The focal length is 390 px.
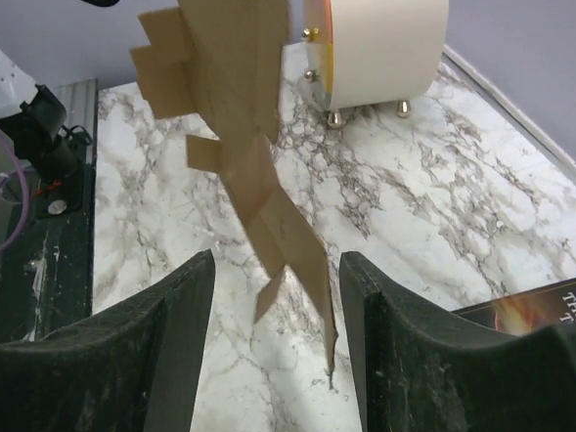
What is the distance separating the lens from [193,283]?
0.117m

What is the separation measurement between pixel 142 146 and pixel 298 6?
467 mm

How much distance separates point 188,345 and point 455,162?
1.919 ft

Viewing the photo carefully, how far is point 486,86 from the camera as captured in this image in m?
0.720

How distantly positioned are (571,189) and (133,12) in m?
0.849

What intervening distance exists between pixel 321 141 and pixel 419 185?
182 mm

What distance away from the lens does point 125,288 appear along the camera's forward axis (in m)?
0.519

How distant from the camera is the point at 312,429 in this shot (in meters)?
0.396

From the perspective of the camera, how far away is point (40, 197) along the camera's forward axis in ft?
2.070

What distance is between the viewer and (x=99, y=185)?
0.646 meters

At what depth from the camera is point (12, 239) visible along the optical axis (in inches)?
22.84

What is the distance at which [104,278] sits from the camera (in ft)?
1.746

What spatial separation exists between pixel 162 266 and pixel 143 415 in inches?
18.86

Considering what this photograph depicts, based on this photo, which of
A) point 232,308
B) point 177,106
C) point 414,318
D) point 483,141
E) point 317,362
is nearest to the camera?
point 414,318

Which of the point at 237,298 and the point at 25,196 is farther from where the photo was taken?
the point at 25,196

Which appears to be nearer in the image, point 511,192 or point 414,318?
point 414,318

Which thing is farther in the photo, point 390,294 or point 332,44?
point 332,44

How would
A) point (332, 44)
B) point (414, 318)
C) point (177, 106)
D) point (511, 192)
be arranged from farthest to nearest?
point (511, 192) > point (332, 44) > point (177, 106) > point (414, 318)

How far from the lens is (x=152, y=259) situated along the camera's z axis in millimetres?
544

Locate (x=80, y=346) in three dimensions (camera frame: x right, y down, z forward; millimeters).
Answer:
(-32, 20, 60)

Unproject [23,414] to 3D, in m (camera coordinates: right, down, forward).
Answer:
(-0.034, 0.025, 0.050)

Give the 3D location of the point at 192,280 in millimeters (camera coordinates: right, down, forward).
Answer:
(-29, 19, 116)

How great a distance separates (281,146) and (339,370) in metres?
0.380
